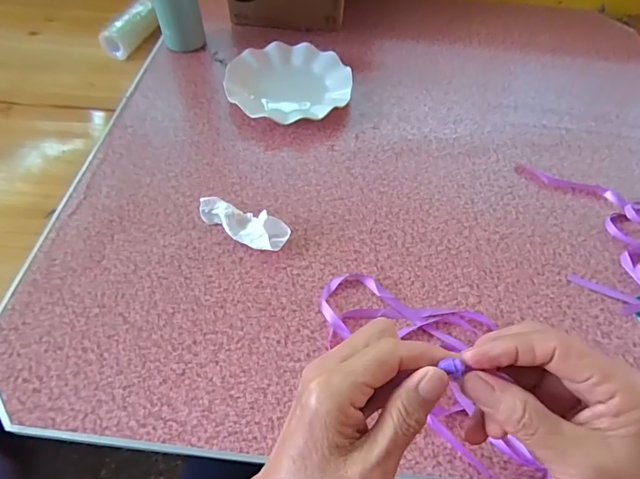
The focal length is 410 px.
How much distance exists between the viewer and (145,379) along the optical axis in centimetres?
37.7

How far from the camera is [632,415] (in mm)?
197

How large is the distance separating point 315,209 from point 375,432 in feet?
1.033

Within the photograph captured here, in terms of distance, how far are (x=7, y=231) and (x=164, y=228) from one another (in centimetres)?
18.9

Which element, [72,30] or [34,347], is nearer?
[34,347]

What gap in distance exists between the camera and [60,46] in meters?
0.686

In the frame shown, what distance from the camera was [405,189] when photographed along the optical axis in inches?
20.51

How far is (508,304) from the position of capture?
1.422 ft

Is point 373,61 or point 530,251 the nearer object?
point 530,251

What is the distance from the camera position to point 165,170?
52.1cm

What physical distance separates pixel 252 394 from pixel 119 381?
4.80 inches

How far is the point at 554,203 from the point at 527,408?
382mm

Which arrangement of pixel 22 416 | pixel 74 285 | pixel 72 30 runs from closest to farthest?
pixel 22 416, pixel 74 285, pixel 72 30

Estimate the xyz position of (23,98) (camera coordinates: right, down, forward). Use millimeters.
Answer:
(-440, -209, 615)

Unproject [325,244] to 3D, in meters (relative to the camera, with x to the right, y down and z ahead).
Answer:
(0.006, 0.006, 0.469)

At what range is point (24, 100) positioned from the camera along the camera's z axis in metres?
0.614

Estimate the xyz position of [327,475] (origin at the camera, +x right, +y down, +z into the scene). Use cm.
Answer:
(0.4, 11.9, 20.9)

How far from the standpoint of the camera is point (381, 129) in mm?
583

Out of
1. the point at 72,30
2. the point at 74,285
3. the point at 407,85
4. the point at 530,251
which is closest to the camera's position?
the point at 74,285

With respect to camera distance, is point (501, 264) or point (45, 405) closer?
point (45, 405)

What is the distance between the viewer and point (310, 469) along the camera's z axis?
0.699 feet

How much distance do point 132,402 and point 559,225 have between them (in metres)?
0.495

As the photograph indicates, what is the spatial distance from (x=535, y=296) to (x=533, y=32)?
0.546 meters
